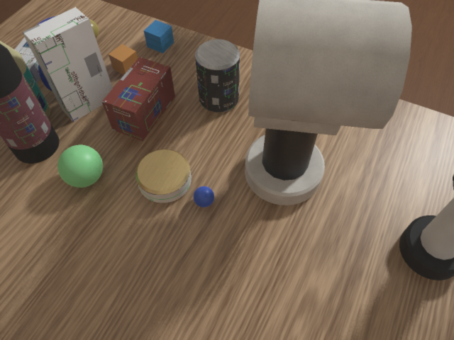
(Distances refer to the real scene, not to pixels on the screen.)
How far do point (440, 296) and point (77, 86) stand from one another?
2.100 feet

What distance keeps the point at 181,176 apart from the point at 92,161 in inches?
5.35

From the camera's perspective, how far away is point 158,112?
712mm

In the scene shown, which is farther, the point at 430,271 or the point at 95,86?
the point at 95,86

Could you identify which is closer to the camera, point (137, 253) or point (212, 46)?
point (137, 253)

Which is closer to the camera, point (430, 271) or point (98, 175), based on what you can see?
point (430, 271)

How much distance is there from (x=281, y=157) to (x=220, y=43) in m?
0.24

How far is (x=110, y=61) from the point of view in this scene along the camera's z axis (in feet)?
2.65

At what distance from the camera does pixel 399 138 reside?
2.281 feet

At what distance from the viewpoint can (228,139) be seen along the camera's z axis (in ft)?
2.28

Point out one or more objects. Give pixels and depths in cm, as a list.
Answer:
- can (218, 75): 65.1 cm
- box (71, 61): 63.7 cm

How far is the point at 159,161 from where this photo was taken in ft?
2.06

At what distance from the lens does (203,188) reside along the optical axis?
604 millimetres

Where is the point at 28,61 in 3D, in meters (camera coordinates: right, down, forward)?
(-0.375, -0.206, 0.758)

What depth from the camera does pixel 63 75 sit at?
0.64 metres

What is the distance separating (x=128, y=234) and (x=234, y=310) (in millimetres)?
193

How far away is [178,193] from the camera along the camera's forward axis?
613 mm

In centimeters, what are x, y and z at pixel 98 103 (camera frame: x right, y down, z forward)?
(-23.6, -12.1, 73.3)
